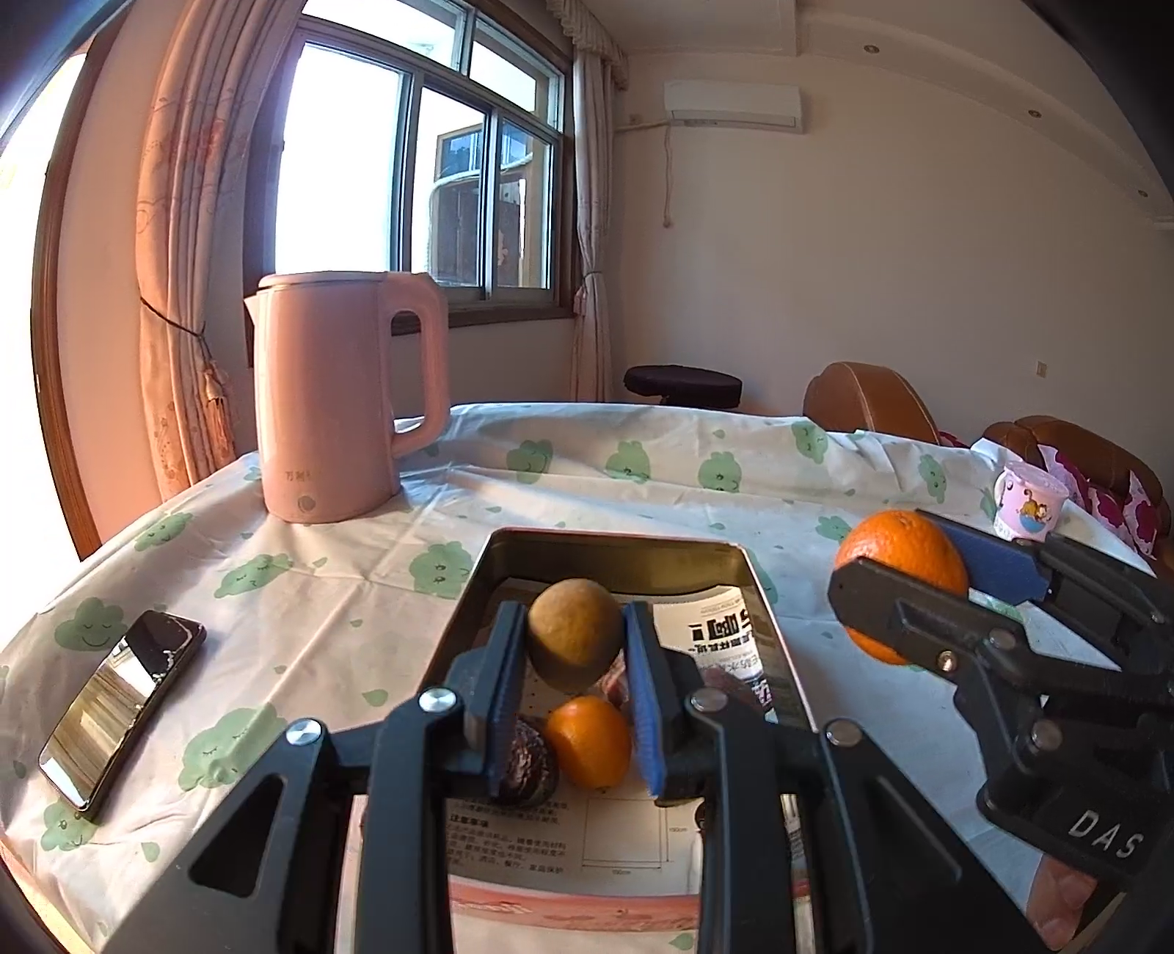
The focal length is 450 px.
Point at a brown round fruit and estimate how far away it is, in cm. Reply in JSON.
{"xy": [574, 633], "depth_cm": 10.5}
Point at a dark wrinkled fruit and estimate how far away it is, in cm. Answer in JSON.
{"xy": [526, 764], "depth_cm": 14.1}
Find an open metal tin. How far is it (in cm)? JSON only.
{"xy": [623, 547], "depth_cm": 26.2}
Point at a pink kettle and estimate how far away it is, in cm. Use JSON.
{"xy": [341, 397], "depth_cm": 32.9}
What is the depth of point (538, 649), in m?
0.106
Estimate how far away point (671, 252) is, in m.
2.240
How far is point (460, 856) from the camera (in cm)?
12.3
